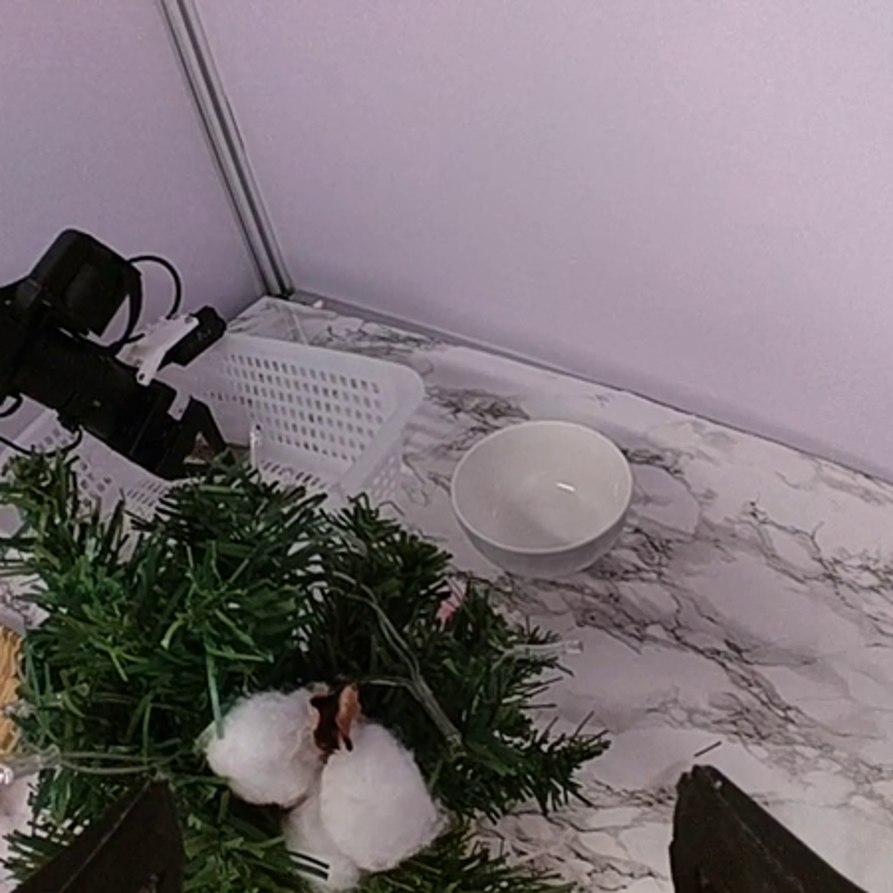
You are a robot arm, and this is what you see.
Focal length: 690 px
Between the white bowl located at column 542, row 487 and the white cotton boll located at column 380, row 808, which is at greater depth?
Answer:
Depth comparison of the white bowl located at column 542, row 487 and the white cotton boll located at column 380, row 808: the farther is the white bowl.
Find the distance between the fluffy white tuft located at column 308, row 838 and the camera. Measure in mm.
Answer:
The distance between the lens and the fluffy white tuft located at column 308, row 838 is 143 millimeters.
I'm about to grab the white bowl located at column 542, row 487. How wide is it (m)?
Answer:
Measured across, the white bowl located at column 542, row 487 comes to 0.115 meters.
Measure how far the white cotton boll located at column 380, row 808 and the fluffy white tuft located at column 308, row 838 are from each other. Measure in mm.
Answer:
As the crow flies, the white cotton boll located at column 380, row 808 to the fluffy white tuft located at column 308, row 838 is 22 millimeters.
